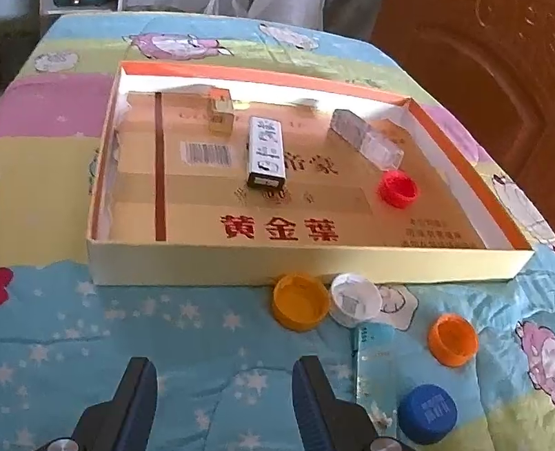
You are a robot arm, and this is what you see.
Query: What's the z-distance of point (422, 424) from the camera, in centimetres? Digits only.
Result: 17.9
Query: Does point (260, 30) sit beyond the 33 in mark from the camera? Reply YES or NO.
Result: NO
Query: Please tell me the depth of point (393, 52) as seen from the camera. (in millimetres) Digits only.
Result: 1048
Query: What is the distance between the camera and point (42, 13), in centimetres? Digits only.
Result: 136.0
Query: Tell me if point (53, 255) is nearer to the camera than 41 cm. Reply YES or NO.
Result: YES
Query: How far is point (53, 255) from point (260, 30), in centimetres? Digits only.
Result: 51.6
